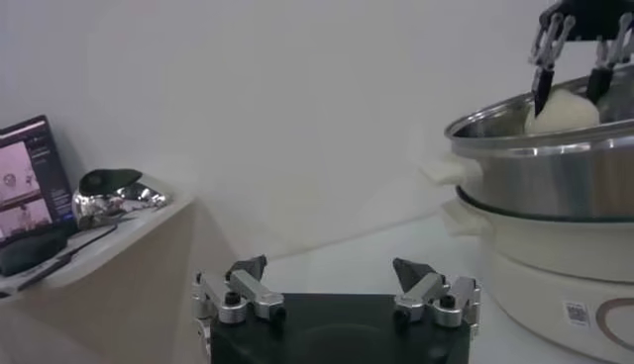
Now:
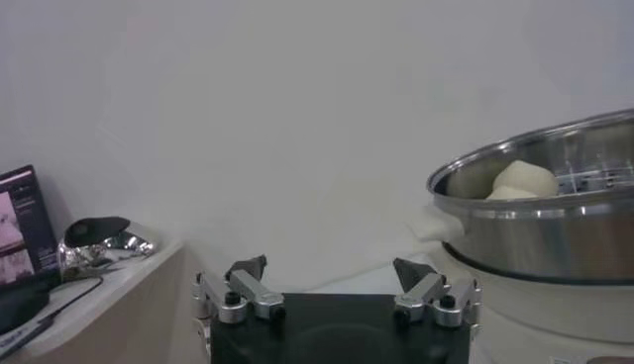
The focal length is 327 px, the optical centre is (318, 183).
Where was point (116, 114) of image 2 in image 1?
[127, 64]
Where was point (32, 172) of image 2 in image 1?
[45, 122]
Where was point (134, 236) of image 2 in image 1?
[146, 188]
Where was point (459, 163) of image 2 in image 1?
[480, 115]
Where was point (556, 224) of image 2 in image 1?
[579, 158]
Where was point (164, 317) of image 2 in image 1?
[176, 269]
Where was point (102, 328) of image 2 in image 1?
[117, 278]
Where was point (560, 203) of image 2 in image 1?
[586, 136]
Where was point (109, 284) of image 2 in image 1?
[123, 230]
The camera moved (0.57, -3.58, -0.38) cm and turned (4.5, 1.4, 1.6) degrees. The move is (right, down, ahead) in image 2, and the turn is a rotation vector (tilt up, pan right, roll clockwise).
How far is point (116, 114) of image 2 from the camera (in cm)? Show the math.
Match in image 1: (127, 64)
Lens distortion: small
Corrected for the turn = (127, 64) rotated by (-4.5, -1.4, -1.6) degrees = (118, 96)
Disparity in y = 96 − 114 = -18 px
Pixels from centre = 96 − 183 = -87 px
Depth = (focal length × move down − pixels from centre × move ahead) / disparity = (327 × (-3.58) − (-87) × (-0.38)) / (-18) = (-1170.66 − 33.06) / (-18) = -1203.72 / (-18) = 66.9 cm
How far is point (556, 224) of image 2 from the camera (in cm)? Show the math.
Match in image 1: (579, 158)
Lens distortion: small
Corrected for the turn = (579, 158) rotated by (-4.5, -1.4, -1.6) degrees = (565, 177)
Disparity in y = 177 − 224 = -47 px
Pixels from centre = 177 − 183 = -6 px
Depth = (focal length × move down − pixels from centre × move ahead) / disparity = (327 × (-3.58) − (-6) × (-0.38)) / (-47) = (-1170.66 − 2.28) / (-47) = -1172.94 / (-47) = 25.0 cm
